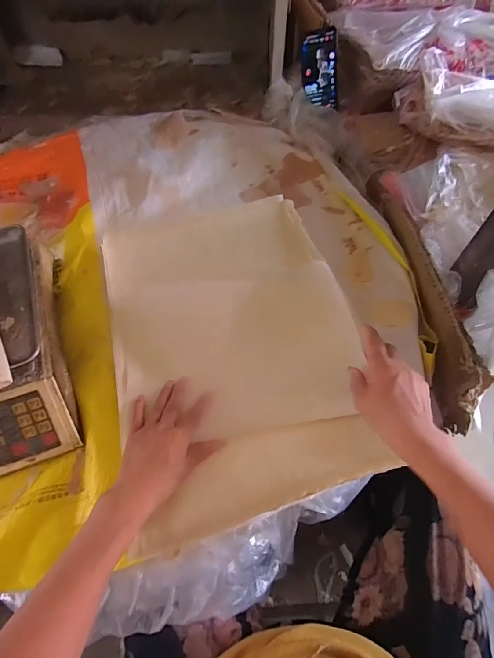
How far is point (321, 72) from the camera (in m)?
0.75
